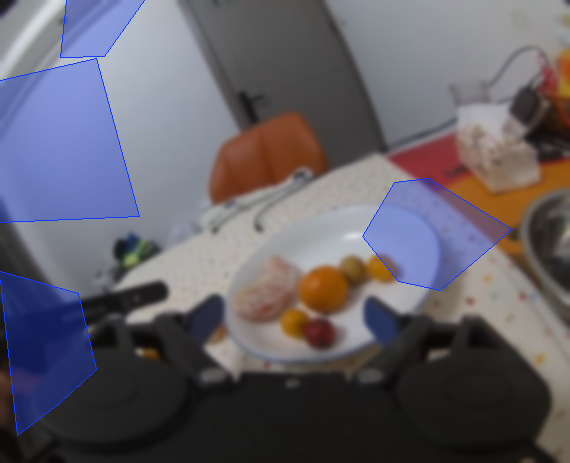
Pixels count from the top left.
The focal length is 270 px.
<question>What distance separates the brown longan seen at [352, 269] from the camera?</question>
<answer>23.5 cm</answer>
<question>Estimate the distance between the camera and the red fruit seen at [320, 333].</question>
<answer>18.8 cm</answer>
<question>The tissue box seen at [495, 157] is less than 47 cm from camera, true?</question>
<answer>yes</answer>
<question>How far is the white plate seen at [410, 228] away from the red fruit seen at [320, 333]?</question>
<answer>13.2 cm</answer>
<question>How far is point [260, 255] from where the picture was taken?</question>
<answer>30.8 cm</answer>
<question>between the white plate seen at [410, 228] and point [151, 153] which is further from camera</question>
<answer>point [151, 153]</answer>
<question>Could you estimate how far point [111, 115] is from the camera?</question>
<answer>145.0 cm</answer>
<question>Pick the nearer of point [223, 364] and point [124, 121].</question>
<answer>point [223, 364]</answer>
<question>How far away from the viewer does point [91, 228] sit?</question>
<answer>179.1 cm</answer>
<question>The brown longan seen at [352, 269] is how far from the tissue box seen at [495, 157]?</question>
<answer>22.8 cm</answer>
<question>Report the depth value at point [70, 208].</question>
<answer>168.9 cm</answer>
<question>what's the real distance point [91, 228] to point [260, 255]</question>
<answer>224.0 cm</answer>
